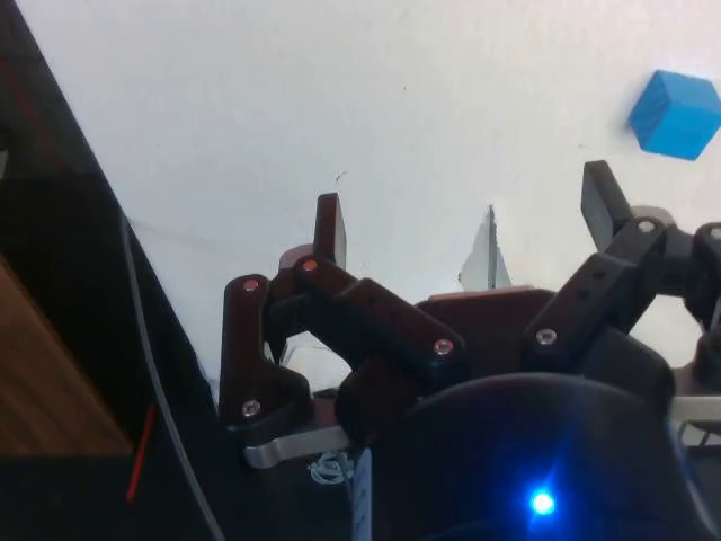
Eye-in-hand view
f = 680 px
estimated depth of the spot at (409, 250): 29 in
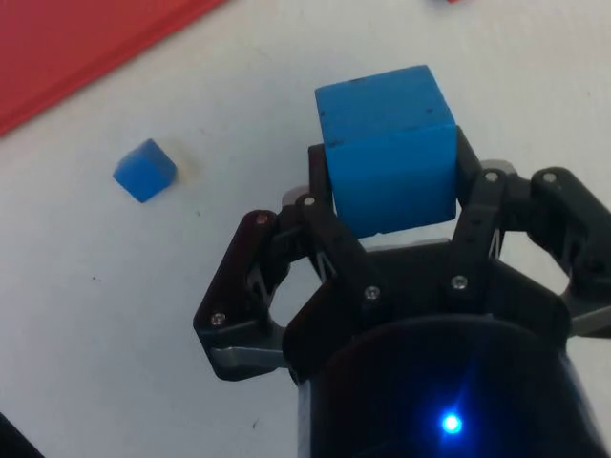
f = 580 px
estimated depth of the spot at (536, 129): 17 in
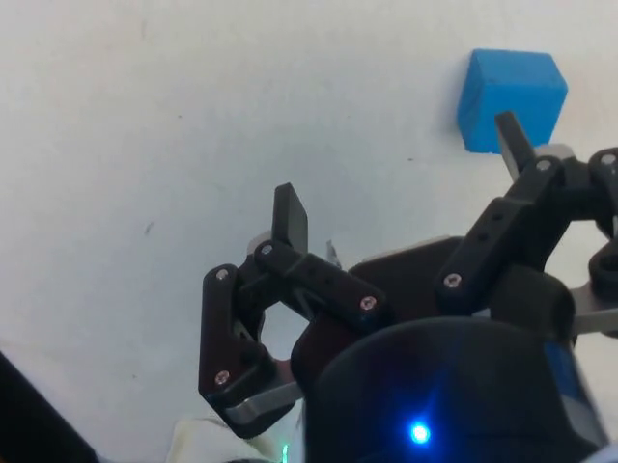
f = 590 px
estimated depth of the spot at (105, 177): 18 in
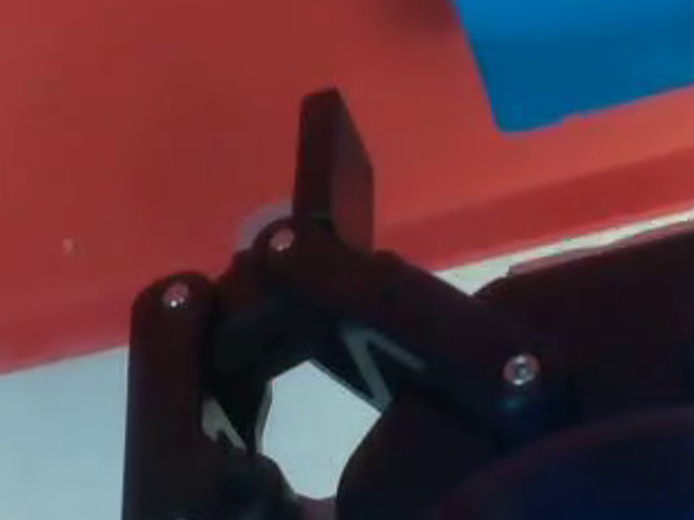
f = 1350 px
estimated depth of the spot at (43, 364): 15 in
